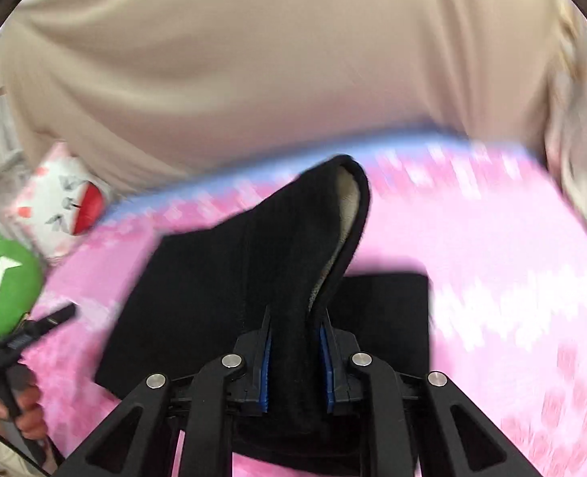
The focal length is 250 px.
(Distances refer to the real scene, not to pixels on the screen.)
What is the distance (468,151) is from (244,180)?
0.453 meters

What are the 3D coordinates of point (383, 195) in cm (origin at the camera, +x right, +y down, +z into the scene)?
(12.7, -6.2, 33.4)

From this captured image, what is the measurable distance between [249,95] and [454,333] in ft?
1.411

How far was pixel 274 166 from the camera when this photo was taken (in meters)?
0.506

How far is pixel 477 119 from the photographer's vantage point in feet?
1.069

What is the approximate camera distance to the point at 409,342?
161 millimetres

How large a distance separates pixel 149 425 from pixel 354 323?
17.2cm

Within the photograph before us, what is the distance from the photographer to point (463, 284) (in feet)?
0.631

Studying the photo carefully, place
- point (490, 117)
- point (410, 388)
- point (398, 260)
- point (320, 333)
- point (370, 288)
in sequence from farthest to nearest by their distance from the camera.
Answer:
point (490, 117), point (398, 260), point (370, 288), point (320, 333), point (410, 388)

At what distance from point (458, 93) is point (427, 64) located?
7.7 centimetres

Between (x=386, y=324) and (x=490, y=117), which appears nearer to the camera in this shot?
(x=386, y=324)

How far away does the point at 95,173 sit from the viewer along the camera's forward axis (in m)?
0.619

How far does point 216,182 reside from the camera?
0.551m

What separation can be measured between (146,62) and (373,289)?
0.514m

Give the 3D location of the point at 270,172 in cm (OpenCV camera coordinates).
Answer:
(-4.6, -13.4, 49.4)

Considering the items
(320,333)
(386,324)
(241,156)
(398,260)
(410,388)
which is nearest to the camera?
(410,388)

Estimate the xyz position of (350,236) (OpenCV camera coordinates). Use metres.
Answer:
(0.025, -0.001, 0.106)

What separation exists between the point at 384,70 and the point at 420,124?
14.9cm

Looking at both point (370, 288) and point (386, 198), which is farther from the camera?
point (386, 198)

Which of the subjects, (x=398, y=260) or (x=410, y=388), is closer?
(x=410, y=388)

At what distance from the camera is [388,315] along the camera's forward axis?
186 mm

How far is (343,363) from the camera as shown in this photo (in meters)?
0.075

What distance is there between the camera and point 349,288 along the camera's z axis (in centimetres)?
21.8
